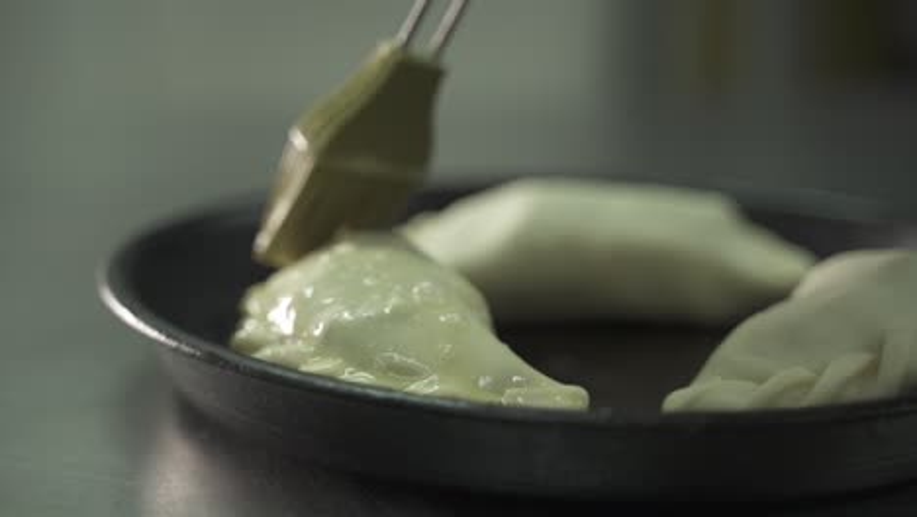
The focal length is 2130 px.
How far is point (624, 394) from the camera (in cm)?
56.2
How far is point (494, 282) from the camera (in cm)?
64.2
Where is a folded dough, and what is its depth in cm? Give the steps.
Pixel: (610, 253)
Edge pixels: (402, 230), (810, 265)
Size in pixels = √((810 - 402)² + (265 - 230)²) = 409 px
Physical size ≈ 12.5 cm
Distance from the camera = focal length × physical size / size in pixels = 2130 × 12.5 / 409 = 65.1 cm
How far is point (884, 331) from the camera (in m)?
0.541
